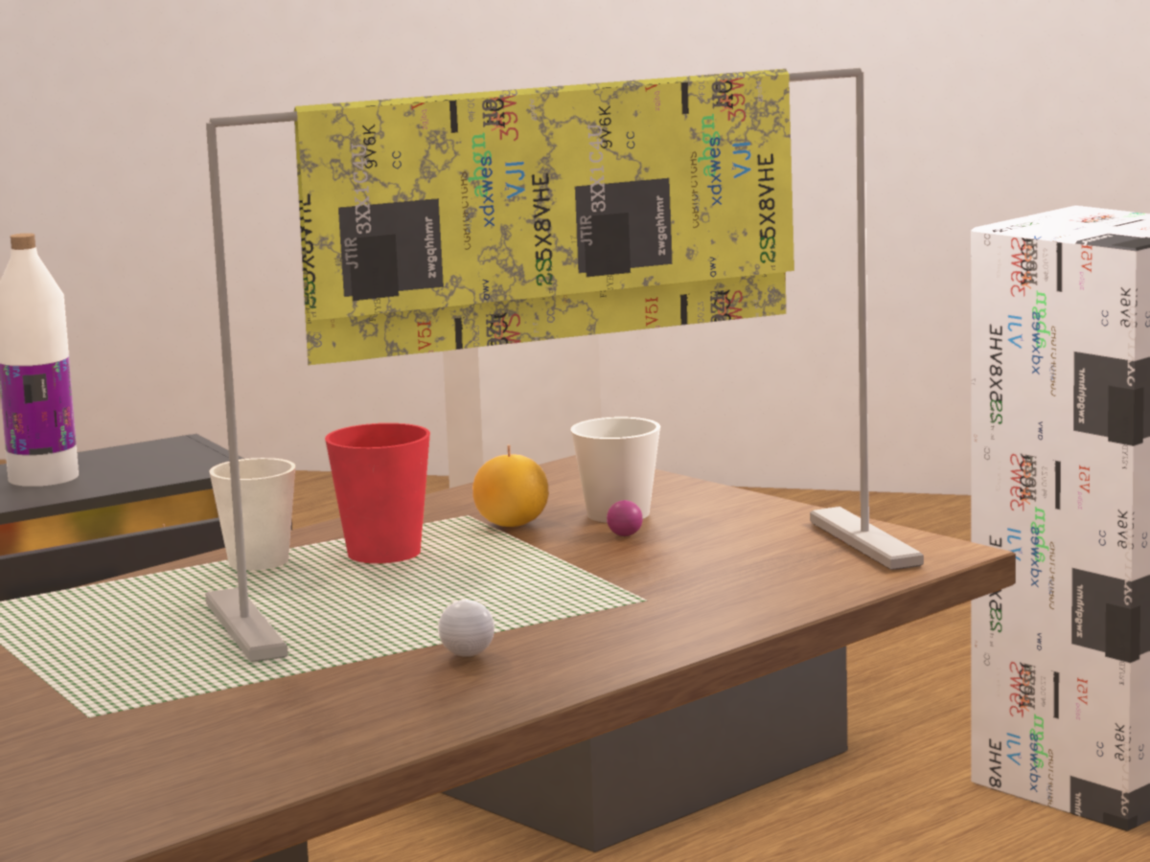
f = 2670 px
Would the ball at pixel (x=466, y=628) be farther from the viewpoint than pixel (x=200, y=390)?
Options: No | Yes
Answer:
No
camera distance: the cup at pixel (x=380, y=488) less than pixel (x=669, y=468)?
Options: No | Yes
Answer:
Yes
I want to know how far pixel (x=379, y=158) is from the ball at pixel (x=466, y=628).
Options: 0.37 m | 0.52 m
Answer:
0.37 m
For the log: distance between pixel (x=669, y=468) and pixel (x=469, y=304)?
Options: 3.62 m | 6.32 m
Answer:
3.62 m
camera to pixel (x=262, y=480) distance pls
Options: 2.23 m | 1.31 m | 0.77 m | 3.79 m
Answer:
2.23 m
Give the 3D distance separating pixel (x=440, y=542) and the cup at pixel (x=380, y=488).
Options: 0.23 m | 0.10 m | 0.02 m | 0.05 m
Answer:
0.10 m
Camera distance of pixel (x=440, y=542)?
Options: 8.10 m | 1.24 m | 2.32 m | 4.33 m
Answer:
2.32 m
